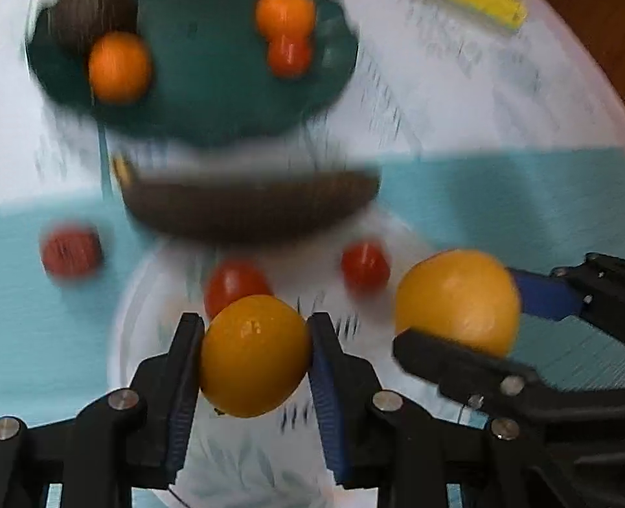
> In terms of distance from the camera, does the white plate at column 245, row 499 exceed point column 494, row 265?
Yes.
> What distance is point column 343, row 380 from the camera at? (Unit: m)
0.089
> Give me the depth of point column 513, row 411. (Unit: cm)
10.4
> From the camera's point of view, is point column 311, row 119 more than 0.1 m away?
Yes.
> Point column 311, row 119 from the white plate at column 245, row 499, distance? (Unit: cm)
23.0
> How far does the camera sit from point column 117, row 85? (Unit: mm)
195
